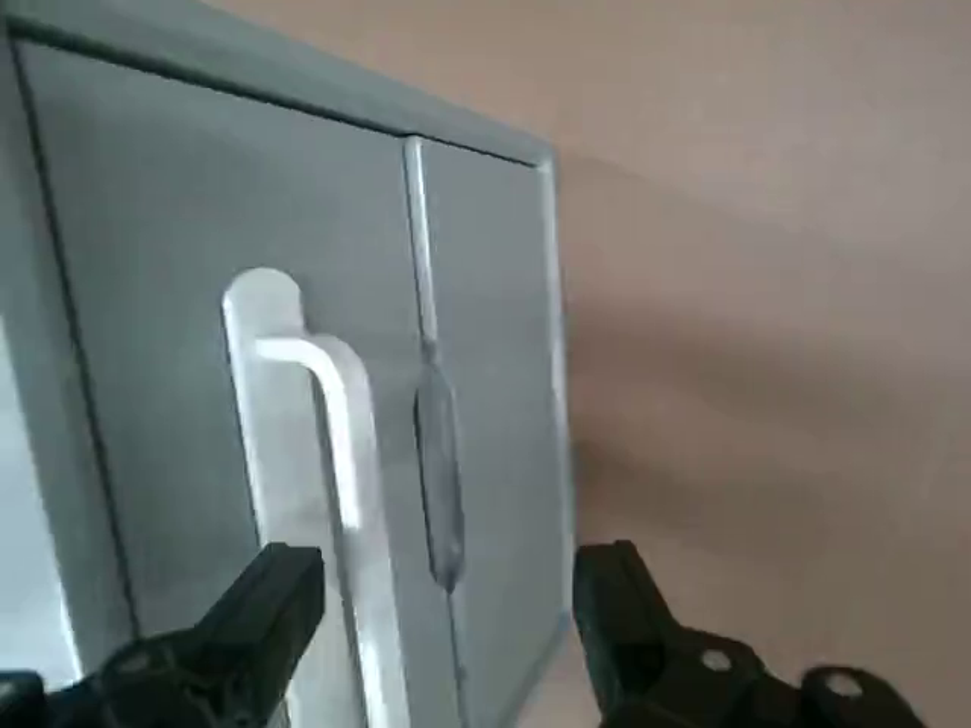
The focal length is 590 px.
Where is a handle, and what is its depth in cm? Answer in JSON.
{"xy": [352, 668], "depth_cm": 20.2}
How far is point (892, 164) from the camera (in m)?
0.312
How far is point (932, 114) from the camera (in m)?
0.301
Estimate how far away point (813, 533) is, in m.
0.363
